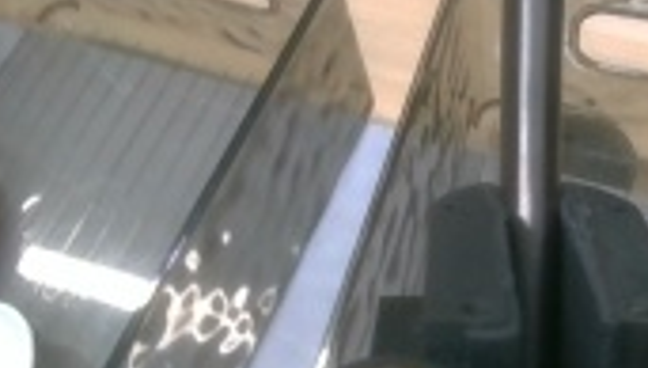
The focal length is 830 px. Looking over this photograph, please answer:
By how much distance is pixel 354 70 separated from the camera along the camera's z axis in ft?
0.91

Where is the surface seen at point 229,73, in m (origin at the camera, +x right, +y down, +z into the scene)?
(-0.035, -0.042, 0.326)

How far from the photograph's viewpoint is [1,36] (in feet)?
1.14

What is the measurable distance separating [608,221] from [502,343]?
23 millimetres

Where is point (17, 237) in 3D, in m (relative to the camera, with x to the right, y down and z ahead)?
(-0.106, 0.019, 0.311)

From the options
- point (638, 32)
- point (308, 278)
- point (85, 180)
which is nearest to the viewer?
point (638, 32)

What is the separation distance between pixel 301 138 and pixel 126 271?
0.280 feet

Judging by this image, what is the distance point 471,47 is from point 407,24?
3.04 inches

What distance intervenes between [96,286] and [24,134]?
0.07m

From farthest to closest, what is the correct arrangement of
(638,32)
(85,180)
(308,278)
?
(85,180) → (308,278) → (638,32)

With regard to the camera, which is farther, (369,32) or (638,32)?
(369,32)

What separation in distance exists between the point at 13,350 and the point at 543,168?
0.714 ft

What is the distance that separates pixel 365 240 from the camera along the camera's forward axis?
0.20 metres

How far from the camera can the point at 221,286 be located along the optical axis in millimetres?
235

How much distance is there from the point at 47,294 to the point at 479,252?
0.24m

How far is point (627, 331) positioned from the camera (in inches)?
2.76

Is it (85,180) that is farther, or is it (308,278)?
(85,180)

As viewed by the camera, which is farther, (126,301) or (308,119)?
(126,301)

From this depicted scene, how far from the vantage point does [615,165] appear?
10.76 inches

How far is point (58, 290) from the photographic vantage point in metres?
0.30

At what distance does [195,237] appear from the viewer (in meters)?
0.21

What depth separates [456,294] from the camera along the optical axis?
0.08 meters

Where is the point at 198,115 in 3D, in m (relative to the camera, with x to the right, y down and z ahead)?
(-0.045, -0.025, 0.319)
